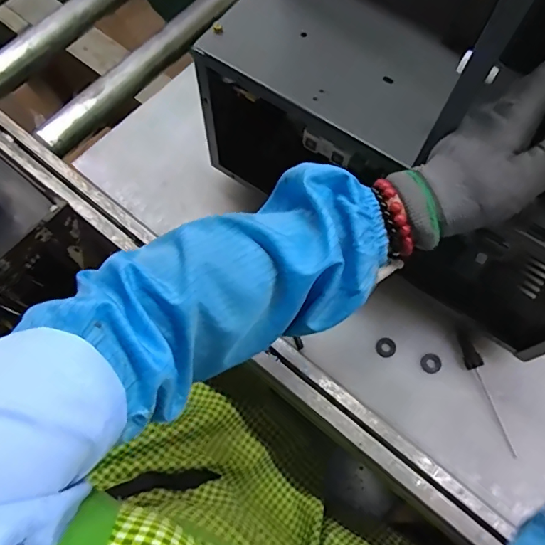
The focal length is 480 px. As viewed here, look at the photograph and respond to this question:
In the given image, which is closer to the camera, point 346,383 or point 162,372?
point 162,372

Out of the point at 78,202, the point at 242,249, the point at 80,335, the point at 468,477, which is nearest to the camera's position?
the point at 80,335

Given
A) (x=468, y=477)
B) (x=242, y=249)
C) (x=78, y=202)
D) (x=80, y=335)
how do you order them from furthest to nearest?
(x=78, y=202) → (x=468, y=477) → (x=242, y=249) → (x=80, y=335)

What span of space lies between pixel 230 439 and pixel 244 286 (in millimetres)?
404

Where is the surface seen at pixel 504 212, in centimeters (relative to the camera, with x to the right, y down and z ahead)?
(14.7, -3.8, 30.6)

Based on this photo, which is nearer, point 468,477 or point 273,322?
point 273,322

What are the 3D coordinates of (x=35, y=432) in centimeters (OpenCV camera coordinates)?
(-11.4, 7.7, 23.3)

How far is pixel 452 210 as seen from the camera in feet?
1.016

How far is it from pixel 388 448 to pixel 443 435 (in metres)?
0.060

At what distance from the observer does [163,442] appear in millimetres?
603

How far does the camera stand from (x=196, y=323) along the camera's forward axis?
307 mm

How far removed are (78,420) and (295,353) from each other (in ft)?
1.054

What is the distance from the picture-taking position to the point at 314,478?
70.2 centimetres

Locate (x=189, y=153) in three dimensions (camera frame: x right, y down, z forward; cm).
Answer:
(-10.7, -15.5, 62.7)

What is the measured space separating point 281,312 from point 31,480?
170mm

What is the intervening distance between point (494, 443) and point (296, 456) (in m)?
0.301

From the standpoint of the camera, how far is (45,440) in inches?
9.19

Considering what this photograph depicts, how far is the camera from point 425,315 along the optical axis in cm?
55.7

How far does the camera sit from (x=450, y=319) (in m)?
0.553

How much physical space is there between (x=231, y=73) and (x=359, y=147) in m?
0.166

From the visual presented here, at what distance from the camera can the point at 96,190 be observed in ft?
2.016

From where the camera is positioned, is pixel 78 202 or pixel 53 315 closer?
pixel 53 315

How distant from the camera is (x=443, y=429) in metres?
0.518
